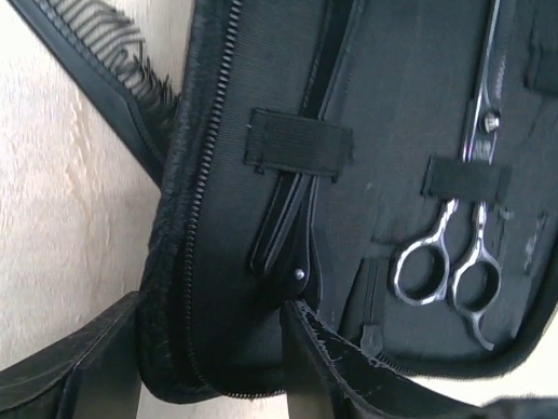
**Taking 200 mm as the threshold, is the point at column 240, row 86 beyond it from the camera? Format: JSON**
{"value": false}

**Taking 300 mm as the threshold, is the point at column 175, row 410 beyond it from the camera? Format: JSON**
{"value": false}

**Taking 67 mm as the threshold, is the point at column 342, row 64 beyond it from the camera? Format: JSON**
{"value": true}

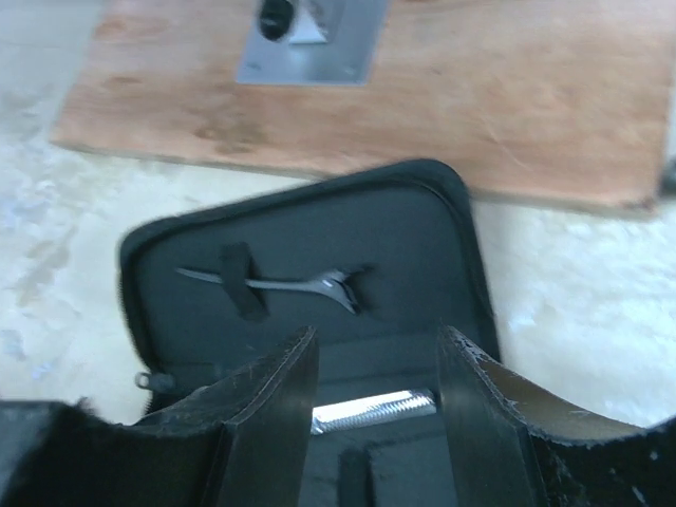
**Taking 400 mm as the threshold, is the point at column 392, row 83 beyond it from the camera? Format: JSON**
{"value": false}

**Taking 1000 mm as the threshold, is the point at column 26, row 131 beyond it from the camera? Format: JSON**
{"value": false}

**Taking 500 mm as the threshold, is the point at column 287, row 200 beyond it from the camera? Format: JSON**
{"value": false}

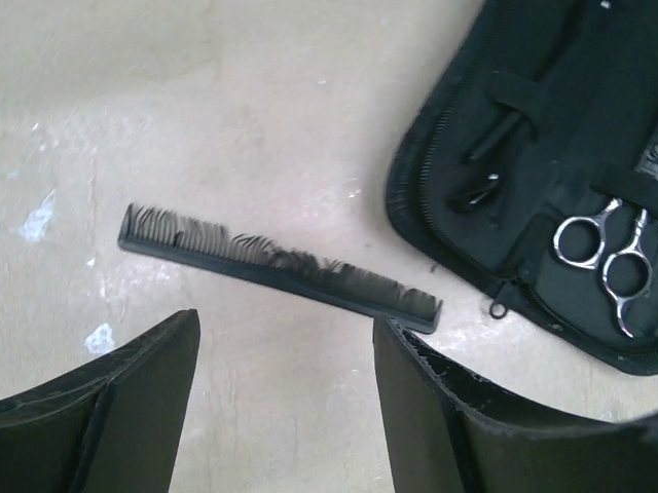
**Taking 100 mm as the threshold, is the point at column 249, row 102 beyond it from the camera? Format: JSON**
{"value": true}

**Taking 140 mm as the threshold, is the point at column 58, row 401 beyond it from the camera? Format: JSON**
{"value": false}

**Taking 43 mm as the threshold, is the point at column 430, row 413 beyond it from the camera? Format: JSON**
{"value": true}

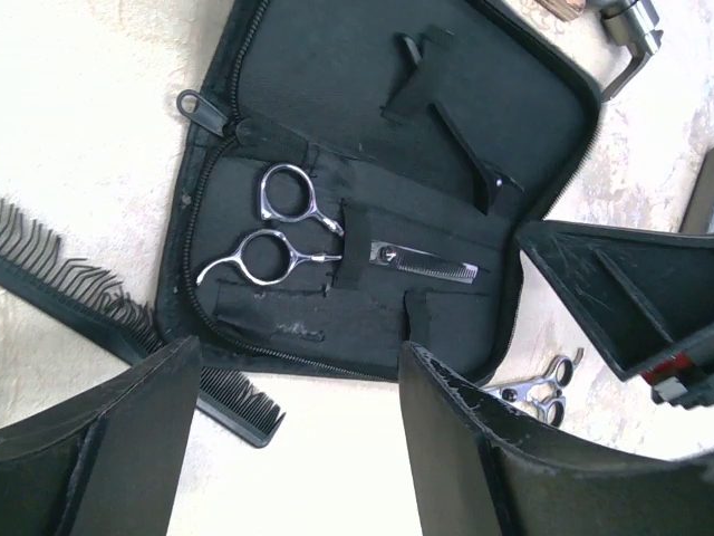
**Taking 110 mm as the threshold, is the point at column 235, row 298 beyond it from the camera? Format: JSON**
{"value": true}

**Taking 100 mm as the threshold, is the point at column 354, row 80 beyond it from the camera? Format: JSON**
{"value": true}

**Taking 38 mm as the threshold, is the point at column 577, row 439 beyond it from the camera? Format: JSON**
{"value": true}

